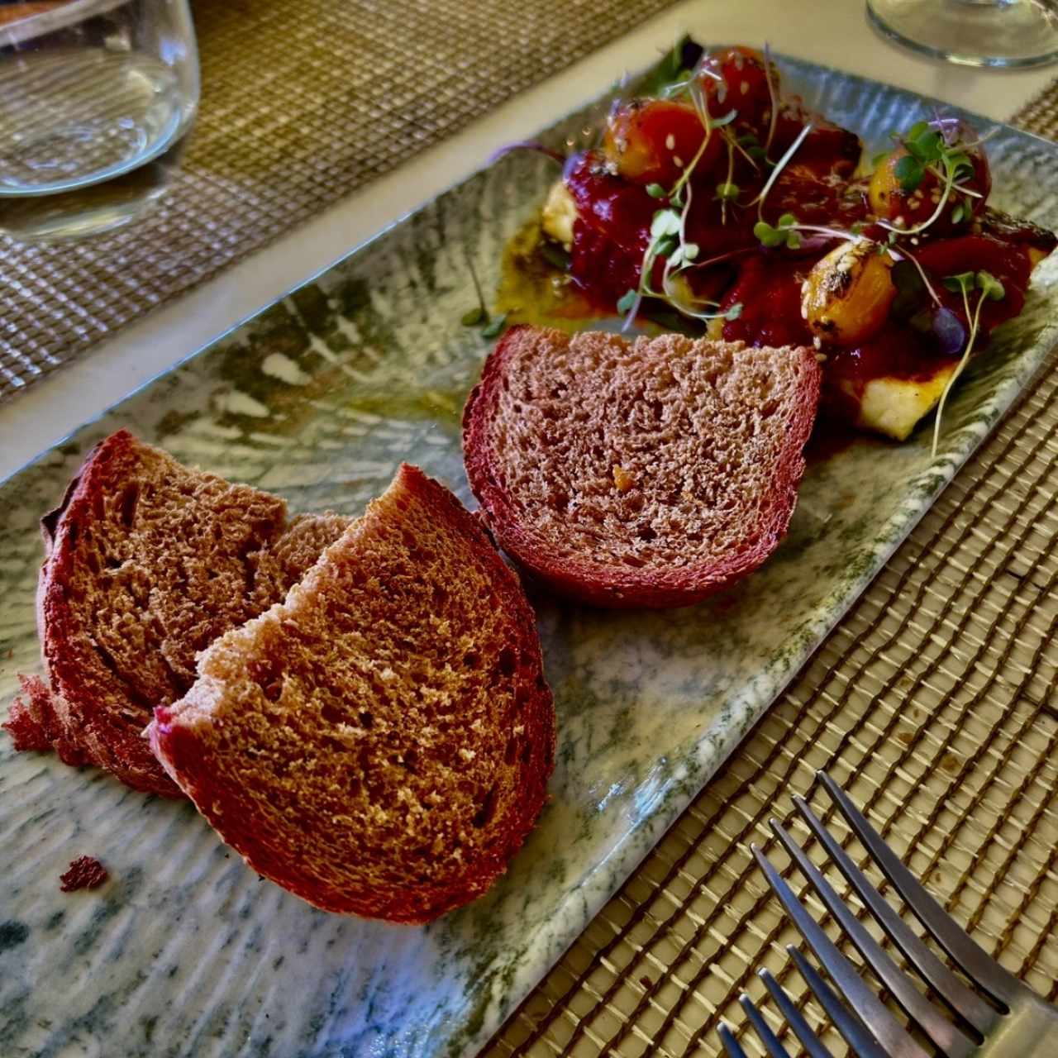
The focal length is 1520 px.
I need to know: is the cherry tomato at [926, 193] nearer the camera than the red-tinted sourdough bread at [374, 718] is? no
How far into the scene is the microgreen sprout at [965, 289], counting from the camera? 13.8 inches
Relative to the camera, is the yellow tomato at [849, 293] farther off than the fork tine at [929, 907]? yes
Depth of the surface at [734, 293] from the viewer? 14.5 inches
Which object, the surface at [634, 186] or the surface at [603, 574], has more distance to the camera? the surface at [634, 186]
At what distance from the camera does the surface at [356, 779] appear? 10.8 inches
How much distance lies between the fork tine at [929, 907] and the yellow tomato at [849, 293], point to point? 5.6 inches
